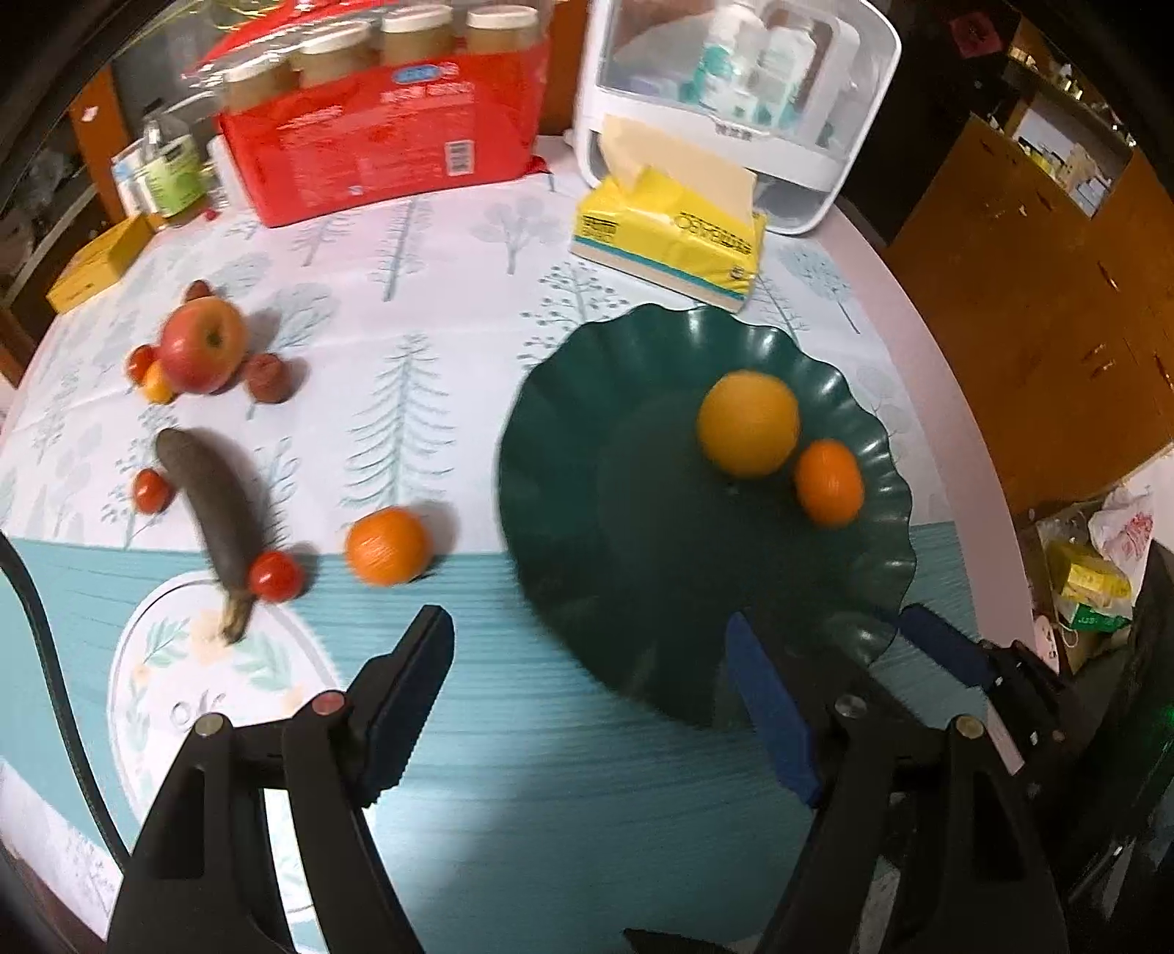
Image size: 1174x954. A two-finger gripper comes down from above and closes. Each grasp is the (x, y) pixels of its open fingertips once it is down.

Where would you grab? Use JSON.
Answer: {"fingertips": [[242, 413], [304, 361]]}

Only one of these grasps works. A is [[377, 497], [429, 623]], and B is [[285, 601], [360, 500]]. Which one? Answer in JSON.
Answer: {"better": "A", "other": "misses"}

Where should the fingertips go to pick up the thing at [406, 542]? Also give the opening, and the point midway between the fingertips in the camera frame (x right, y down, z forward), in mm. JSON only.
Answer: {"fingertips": [[346, 525], [451, 594]], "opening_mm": 66, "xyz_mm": [-90, 29, 200]}

